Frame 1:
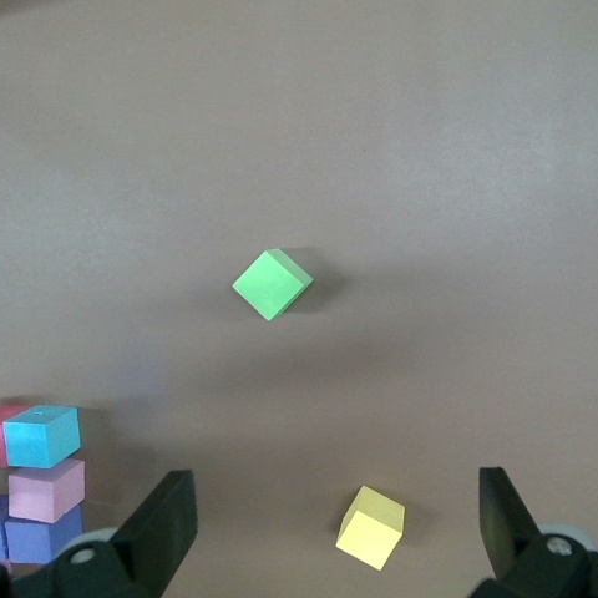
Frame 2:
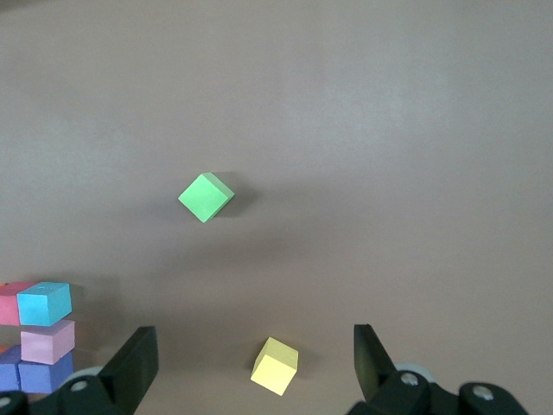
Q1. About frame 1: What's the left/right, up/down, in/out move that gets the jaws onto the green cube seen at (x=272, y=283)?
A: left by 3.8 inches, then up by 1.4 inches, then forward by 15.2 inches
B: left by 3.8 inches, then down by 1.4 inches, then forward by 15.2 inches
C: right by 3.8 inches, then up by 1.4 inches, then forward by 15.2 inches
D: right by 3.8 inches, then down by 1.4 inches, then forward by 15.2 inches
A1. A

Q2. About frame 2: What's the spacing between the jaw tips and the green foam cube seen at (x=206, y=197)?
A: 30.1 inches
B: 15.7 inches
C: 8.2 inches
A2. B

